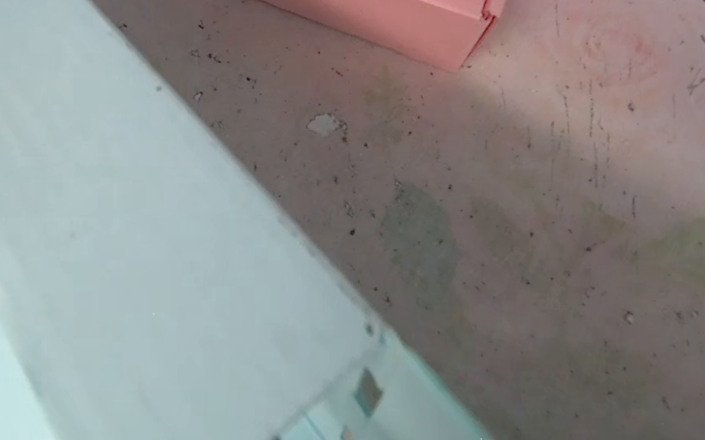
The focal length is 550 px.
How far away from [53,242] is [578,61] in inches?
10.38

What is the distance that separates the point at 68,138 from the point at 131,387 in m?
0.038

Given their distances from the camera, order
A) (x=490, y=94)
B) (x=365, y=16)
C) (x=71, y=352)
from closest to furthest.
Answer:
(x=71, y=352) < (x=365, y=16) < (x=490, y=94)

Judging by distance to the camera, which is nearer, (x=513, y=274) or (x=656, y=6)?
(x=513, y=274)

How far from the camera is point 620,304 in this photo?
26.2 cm

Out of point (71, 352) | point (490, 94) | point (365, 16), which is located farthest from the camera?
point (490, 94)

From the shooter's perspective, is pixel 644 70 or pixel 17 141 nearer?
pixel 17 141

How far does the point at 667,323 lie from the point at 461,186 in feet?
0.309

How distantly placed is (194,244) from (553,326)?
211mm

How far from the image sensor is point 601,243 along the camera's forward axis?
26.5 centimetres

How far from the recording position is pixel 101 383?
66 mm

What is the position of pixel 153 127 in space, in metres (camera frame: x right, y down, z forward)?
(-0.032, -0.014, 0.083)

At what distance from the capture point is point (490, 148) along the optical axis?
266mm

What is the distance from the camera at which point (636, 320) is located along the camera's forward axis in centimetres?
26.2

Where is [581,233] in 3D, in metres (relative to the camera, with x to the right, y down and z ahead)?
(0.094, 0.003, 0.265)

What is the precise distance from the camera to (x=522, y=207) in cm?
26.3

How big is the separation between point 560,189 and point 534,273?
3.8 cm

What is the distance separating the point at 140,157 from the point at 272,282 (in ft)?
0.091

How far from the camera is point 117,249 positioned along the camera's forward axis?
0.240 feet

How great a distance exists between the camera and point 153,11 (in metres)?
0.254

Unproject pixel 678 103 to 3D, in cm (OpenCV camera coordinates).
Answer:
(14.4, -5.3, 28.2)

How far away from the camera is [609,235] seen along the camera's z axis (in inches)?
10.49

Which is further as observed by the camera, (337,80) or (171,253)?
(337,80)
